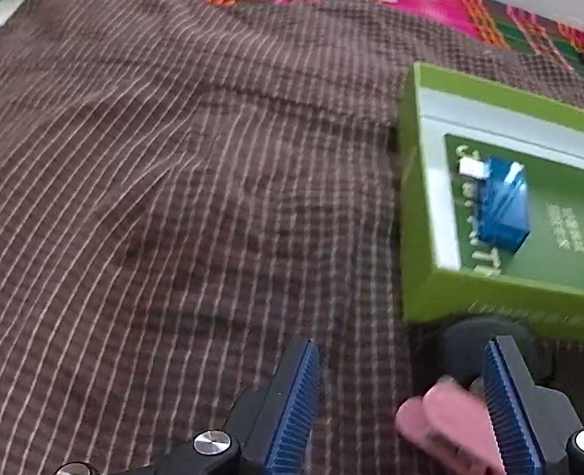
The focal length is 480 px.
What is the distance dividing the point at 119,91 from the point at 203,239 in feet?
0.373

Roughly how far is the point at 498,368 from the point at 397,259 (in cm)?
11.1

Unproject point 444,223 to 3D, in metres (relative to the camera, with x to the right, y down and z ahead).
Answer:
(0.071, -0.006, 0.217)

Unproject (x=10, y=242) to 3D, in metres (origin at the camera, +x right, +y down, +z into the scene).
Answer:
(-0.123, 0.003, 0.183)

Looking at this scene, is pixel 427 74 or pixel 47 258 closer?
pixel 47 258

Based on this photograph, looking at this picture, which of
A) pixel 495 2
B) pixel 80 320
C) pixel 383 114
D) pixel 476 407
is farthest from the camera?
pixel 495 2

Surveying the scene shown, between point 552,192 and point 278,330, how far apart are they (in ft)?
0.577

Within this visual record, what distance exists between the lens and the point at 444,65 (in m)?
0.326

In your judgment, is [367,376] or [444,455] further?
[367,376]

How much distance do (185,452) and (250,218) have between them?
14.0 centimetres

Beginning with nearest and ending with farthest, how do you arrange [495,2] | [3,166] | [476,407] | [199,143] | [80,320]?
[476,407] < [80,320] < [3,166] < [199,143] < [495,2]

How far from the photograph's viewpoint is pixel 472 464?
14.2 centimetres

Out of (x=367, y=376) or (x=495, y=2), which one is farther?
(x=495, y=2)

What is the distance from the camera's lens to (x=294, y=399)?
9.9 centimetres

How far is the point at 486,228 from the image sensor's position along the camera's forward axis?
0.206m

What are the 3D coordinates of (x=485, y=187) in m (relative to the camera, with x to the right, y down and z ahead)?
(0.093, -0.024, 0.219)

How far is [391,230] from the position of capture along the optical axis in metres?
0.214

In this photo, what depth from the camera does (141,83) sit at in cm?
25.8

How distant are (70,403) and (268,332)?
0.079m

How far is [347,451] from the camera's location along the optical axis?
150 millimetres

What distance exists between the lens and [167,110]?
25.2 cm

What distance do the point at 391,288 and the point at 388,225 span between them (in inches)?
1.30

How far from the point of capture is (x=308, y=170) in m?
0.238
